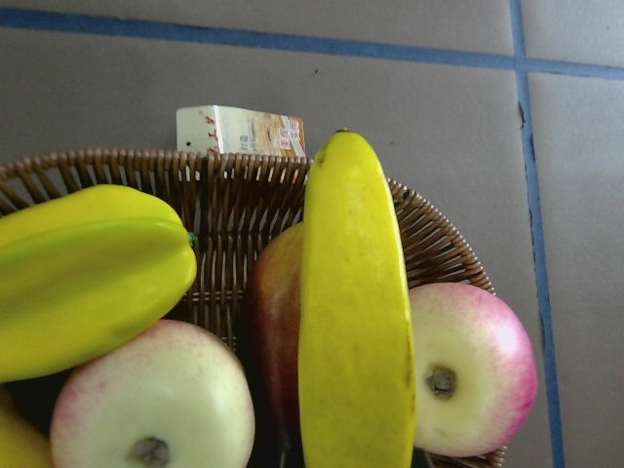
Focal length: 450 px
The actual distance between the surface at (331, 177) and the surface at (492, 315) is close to 110 millimetres.
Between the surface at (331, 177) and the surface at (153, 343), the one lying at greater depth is the surface at (153, 343).
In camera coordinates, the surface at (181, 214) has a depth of 227 millimetres.
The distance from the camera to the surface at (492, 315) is 201 millimetres.
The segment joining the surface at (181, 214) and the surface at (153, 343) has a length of 74 millimetres.
